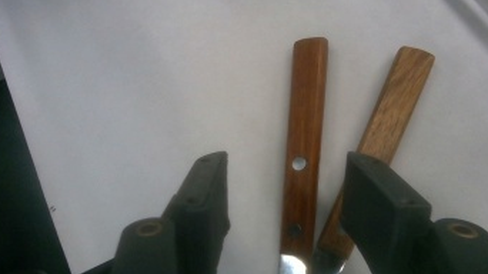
I'm curious how long the wooden handle seen at (306, 122) is.
96mm

Guess how far the wooden handle seen at (306, 122) is from the lens.
134mm

What would you say the width of the wooden handle seen at (306, 122) is?
13mm

